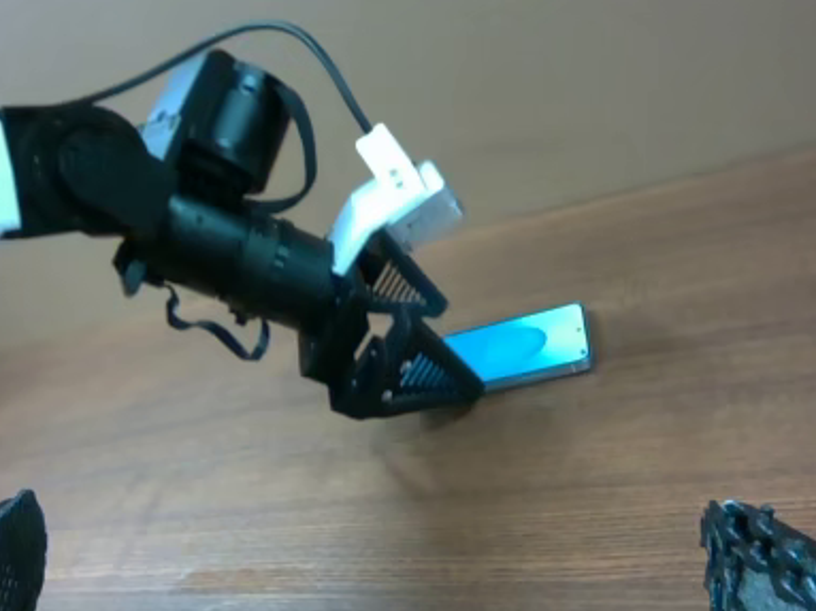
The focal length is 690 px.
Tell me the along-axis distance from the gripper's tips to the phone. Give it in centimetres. Close to 30.6 cm.
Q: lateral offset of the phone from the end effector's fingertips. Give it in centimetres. Around 8.9 cm right.
